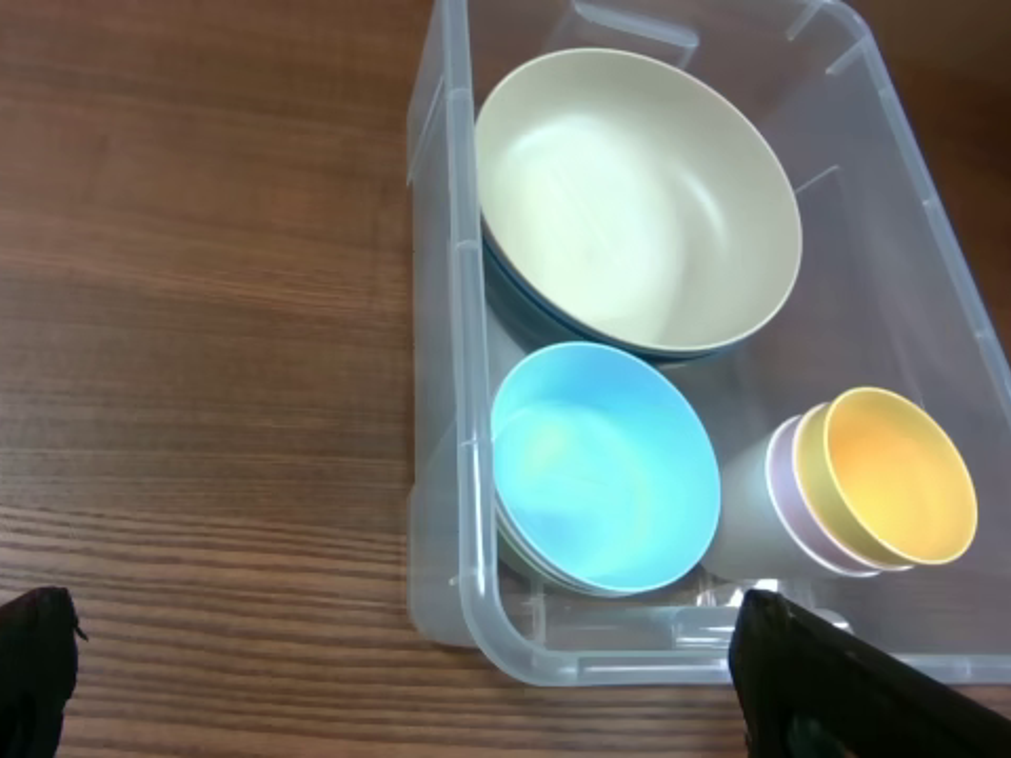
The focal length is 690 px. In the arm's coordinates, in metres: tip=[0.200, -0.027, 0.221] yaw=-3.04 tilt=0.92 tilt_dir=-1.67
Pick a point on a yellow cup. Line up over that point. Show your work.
Yellow cup: pixel (885, 481)
Going straight down, the gripper lands at: (265, 674)
Offset right in the image ≈ 0.253 m
Offset up in the image ≈ 0.079 m
Image right, in the arm's axes = (cos(yaw), sin(yaw)) = (cos(-3.04), sin(-3.04)) = (-0.995, -0.101)
Image up, in the arm's axes = (-sin(yaw), cos(yaw)) = (0.101, -0.995)
Move = offset right * image right + offset up * image up = 0.253 * (-0.995, -0.101) + 0.079 * (0.101, -0.995) = (-0.244, -0.104) m
Goal = tip + move = (0.200, -0.027) + (-0.244, -0.104) = (-0.044, -0.131) m
Length of the move = sqrt((-0.244)^2 + (-0.104)^2) = 0.265 m
Already lined up (within 0.02 m)? 0.265 >= 0.02, so no
